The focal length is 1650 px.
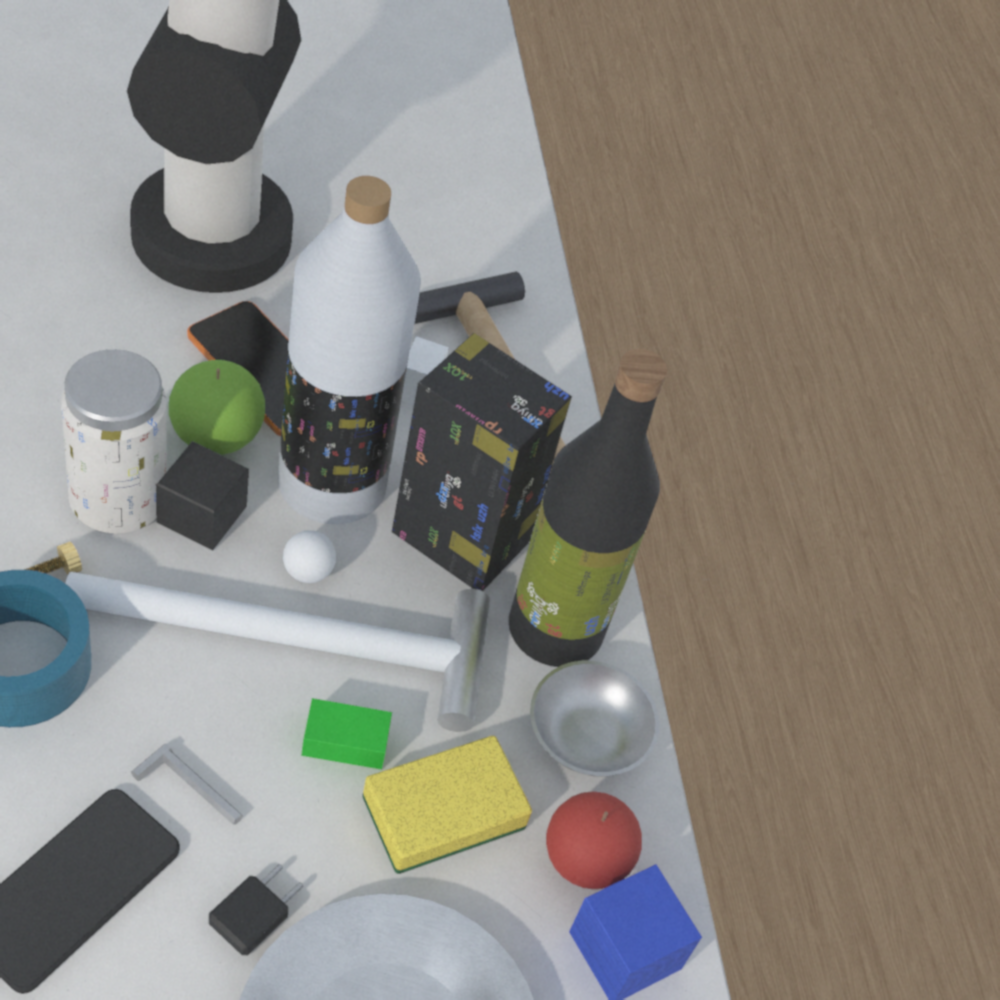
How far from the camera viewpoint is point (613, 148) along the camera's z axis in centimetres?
301.6

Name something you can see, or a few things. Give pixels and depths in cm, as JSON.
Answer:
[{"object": "hammer", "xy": [318, 633], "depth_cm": 121.2}, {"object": "jar", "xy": [114, 439], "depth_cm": 117.1}]

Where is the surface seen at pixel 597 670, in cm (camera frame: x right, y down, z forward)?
(7.3, 12.7, 123.0)

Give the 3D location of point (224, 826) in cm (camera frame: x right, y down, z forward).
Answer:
(-18.9, 22.4, 113.3)

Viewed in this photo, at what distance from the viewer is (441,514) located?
4.096 ft

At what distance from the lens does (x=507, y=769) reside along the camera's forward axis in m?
1.162

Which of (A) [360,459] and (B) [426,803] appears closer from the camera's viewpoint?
(B) [426,803]

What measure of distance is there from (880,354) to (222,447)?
5.730ft

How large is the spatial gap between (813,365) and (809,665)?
23.66 inches

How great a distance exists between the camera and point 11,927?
1.058 metres

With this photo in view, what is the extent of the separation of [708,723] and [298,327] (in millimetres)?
1291

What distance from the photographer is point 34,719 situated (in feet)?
3.775

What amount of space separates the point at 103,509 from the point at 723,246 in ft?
6.099

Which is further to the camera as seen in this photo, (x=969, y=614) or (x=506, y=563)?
(x=969, y=614)

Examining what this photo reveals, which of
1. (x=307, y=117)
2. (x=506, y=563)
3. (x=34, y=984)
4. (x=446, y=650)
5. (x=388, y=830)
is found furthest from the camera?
(x=307, y=117)

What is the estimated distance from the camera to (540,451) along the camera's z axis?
1.194 meters

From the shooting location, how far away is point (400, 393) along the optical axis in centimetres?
122.2

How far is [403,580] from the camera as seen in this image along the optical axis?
4.202 ft
